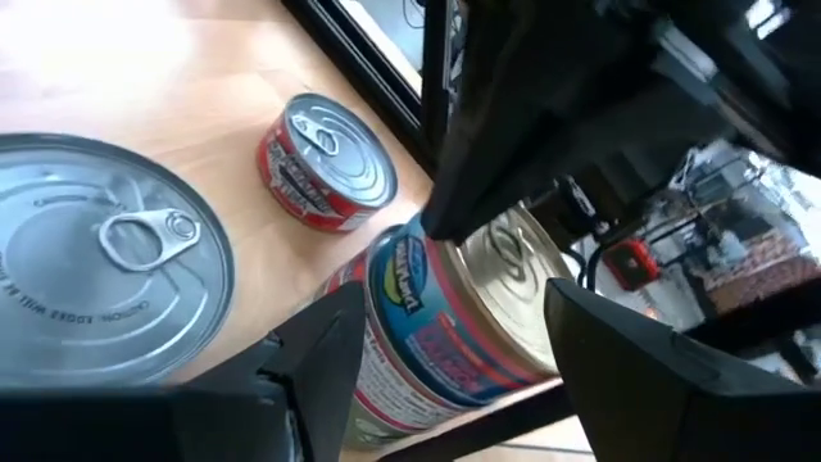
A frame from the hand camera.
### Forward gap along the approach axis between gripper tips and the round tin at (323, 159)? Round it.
Approximately 15 centimeters

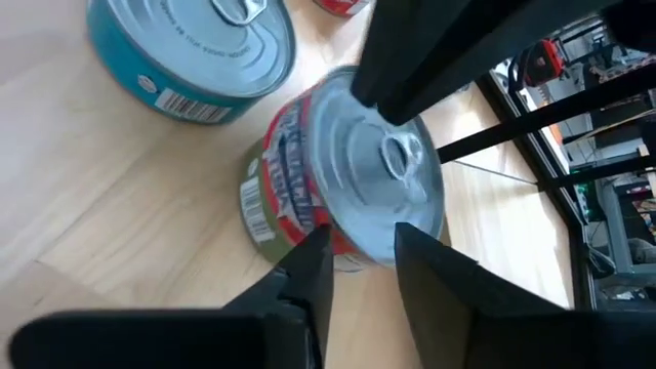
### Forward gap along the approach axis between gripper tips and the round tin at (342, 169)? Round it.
Approximately 2 centimeters

